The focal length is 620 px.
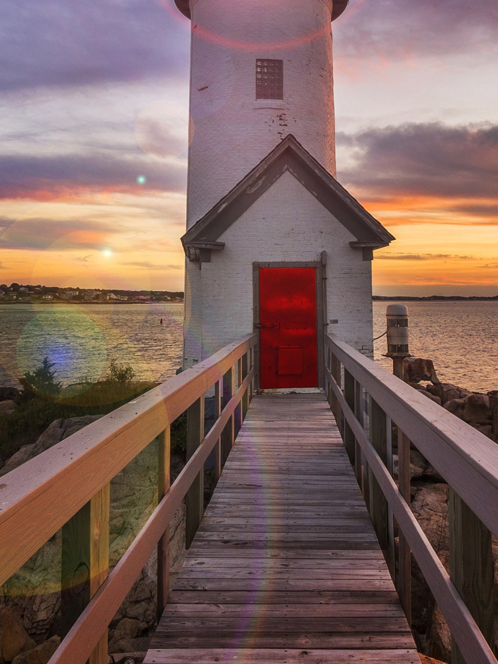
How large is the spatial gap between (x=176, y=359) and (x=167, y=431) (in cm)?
3986

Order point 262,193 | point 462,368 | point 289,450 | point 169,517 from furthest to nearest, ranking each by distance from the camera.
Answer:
1. point 462,368
2. point 262,193
3. point 289,450
4. point 169,517

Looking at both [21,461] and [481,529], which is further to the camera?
[21,461]

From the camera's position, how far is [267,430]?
8522 mm

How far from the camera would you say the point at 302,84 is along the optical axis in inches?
561

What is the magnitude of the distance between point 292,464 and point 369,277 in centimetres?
569

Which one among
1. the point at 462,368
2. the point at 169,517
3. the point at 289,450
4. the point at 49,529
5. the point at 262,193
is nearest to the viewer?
the point at 49,529

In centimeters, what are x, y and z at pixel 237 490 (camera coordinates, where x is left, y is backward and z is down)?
(9, -614, 146)

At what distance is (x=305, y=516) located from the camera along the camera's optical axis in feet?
17.9

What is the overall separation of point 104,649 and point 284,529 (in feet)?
9.12

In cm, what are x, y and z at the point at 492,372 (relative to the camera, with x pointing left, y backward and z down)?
(-1437, -3678, 230)

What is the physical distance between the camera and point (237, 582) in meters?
4.32

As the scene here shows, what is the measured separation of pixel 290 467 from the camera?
6.84m

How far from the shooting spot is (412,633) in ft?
12.0

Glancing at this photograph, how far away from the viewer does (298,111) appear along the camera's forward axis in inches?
559

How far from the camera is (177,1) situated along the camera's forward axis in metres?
15.7

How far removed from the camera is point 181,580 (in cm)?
438

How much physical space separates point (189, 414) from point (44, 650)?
378 cm

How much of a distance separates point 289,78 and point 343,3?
3554 millimetres

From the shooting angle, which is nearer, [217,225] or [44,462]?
[44,462]

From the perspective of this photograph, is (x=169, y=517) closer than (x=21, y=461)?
Yes

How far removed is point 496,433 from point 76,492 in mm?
10522

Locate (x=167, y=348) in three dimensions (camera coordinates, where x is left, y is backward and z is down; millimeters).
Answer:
(6926, -54585, 1197)
